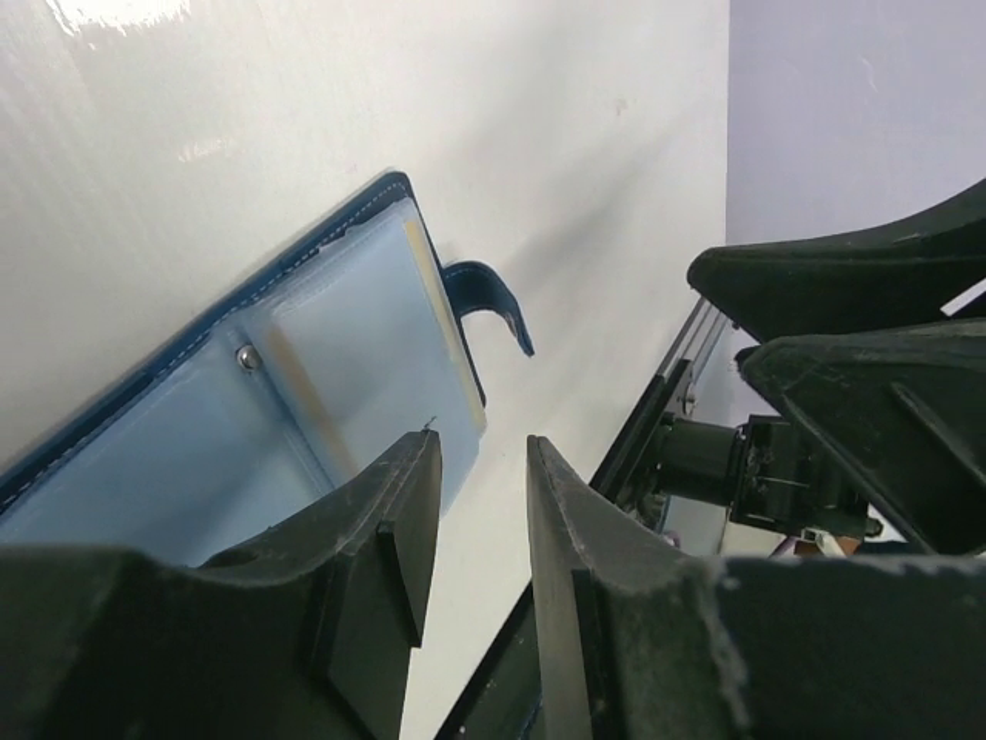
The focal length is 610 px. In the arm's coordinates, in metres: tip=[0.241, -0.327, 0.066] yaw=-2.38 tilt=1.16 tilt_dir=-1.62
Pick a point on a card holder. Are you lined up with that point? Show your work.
Card holder: pixel (336, 353)
Where the gripper would land if lowered straight down: (355, 416)
Gap right in the picture ≈ -0.006 m
Gap up in the picture ≈ 0.020 m
Picture right, in the arm's axes = (cos(yaw), sin(yaw)) = (cos(-2.38), sin(-2.38)) = (-0.724, -0.690)
Picture up, in the arm's axes = (-sin(yaw), cos(yaw)) = (0.690, -0.724)
Move = gap right · picture right + gap up · picture up = -0.006 · (-0.724, -0.690) + 0.020 · (0.690, -0.724) = (0.018, -0.010) m
Target = tip + move = (0.241, -0.327) + (0.018, -0.010) = (0.259, -0.337) m
Length of the move = √(0.018² + (-0.010)²) = 0.021 m
Lined up (within 0.02 m)? 0.021 ≥ 0.02, so no
